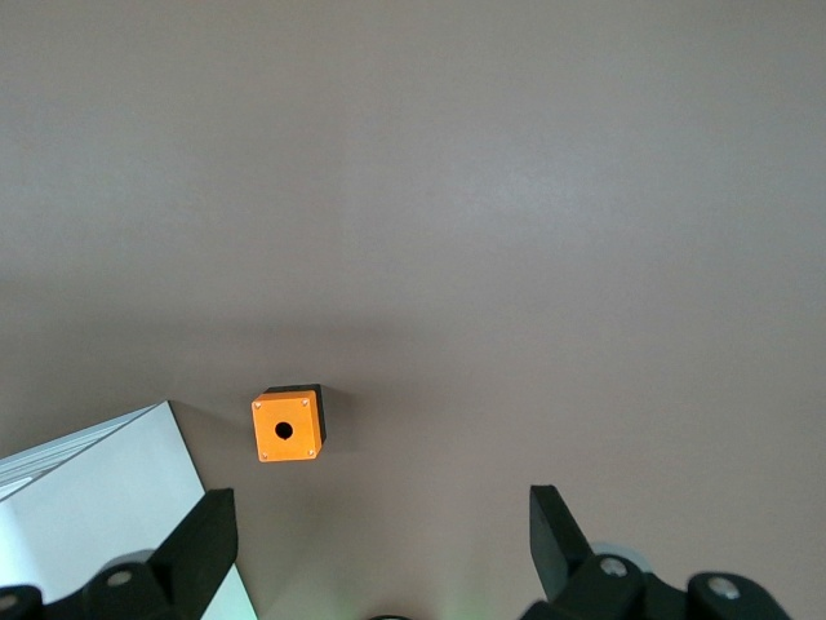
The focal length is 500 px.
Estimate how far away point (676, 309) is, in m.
0.626
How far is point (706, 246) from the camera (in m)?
0.611
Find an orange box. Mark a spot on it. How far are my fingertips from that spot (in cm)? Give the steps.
Where the fingertips would meet: at (383, 493), depth ~ 16.4 cm
Orange box: at (288, 413), depth ~ 60.7 cm
Forward = object depth - fingertip depth = 60.7 - 16.4 = 44.3 cm
Right of the fingertips ~ -14.4 cm
Down from the fingertips ~ 6.4 cm
Total distance = sqrt(forward**2 + right**2 + down**2) = sqrt(44.3**2 + (-14.4)**2 + 6.4**2) = 47.0 cm
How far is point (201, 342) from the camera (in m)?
0.664
